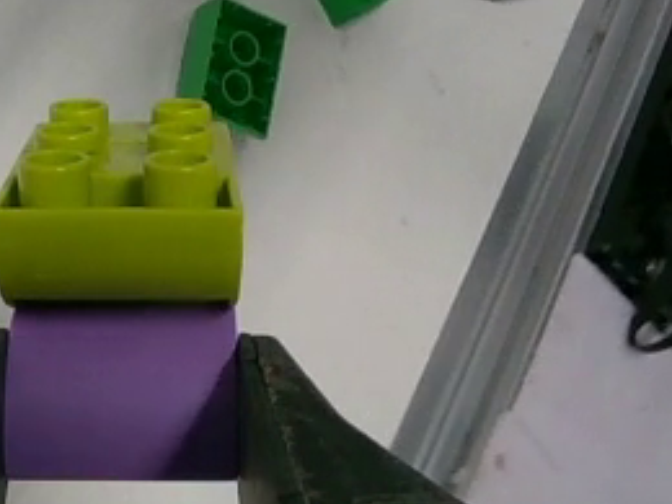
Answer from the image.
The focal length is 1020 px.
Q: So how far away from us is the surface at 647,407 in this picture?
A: 0.531m.
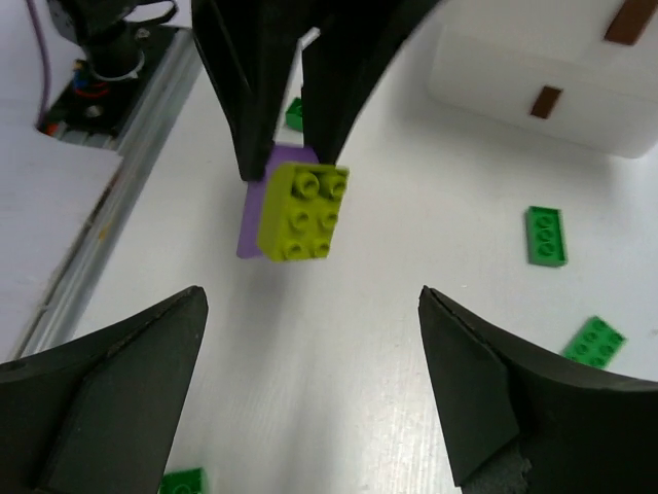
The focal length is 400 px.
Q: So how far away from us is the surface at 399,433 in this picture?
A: 0.329m.
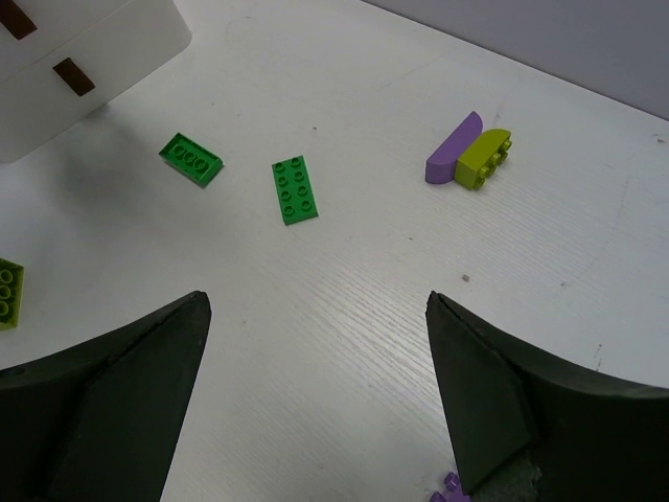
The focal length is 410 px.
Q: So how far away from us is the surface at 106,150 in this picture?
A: 0.450m.
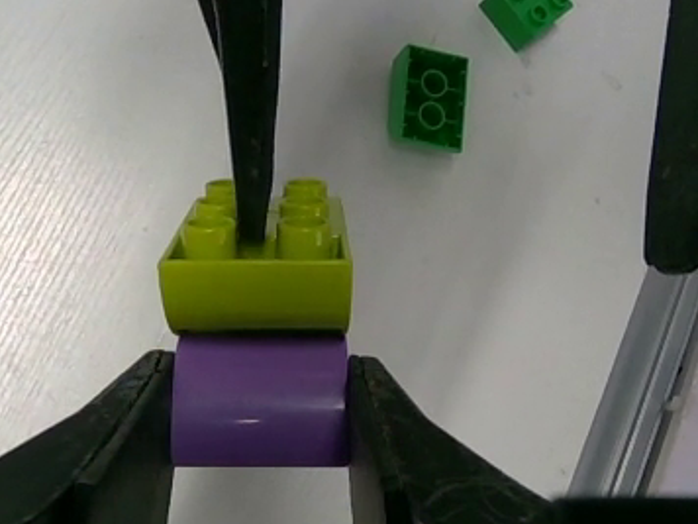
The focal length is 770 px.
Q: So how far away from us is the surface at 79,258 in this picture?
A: 0.323m.
